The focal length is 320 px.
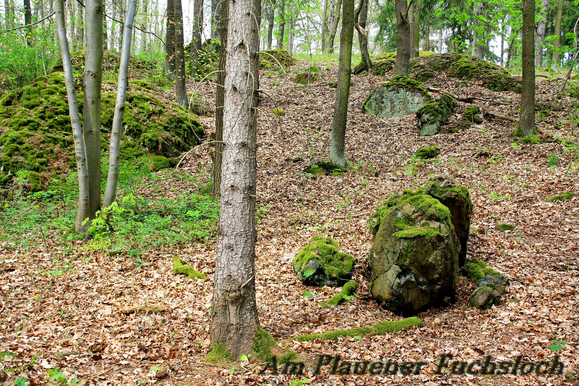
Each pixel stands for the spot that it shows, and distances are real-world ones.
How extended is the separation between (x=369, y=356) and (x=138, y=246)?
15.2ft

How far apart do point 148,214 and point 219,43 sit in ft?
14.1

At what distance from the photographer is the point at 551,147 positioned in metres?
9.97

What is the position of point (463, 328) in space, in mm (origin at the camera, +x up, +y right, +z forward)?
(-1895, 2422, 4484)

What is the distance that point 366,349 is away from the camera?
399 cm

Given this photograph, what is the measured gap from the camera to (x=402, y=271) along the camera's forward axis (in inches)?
201

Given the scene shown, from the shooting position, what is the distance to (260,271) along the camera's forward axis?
6.14m

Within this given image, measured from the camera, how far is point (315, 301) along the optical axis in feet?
17.5

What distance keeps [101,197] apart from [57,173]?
7.59 ft

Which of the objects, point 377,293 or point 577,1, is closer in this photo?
point 377,293

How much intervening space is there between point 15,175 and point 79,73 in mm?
5104

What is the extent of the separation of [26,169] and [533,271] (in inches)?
432

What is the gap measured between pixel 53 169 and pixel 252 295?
24.2ft

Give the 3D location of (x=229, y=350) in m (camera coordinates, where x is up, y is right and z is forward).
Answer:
(-1.78, -0.68, 3.63)

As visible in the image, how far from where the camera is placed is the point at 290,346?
3.97 m

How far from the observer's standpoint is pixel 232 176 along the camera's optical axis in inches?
137

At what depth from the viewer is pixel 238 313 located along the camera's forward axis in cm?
364

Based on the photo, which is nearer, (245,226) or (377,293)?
(245,226)

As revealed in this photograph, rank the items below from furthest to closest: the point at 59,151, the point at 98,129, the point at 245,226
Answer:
the point at 59,151 → the point at 98,129 → the point at 245,226

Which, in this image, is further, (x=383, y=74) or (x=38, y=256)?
(x=383, y=74)

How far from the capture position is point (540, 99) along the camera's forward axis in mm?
13102

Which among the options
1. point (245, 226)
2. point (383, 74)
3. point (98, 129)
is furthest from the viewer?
point (383, 74)

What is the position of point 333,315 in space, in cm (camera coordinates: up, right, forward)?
(-187, 67, 492)
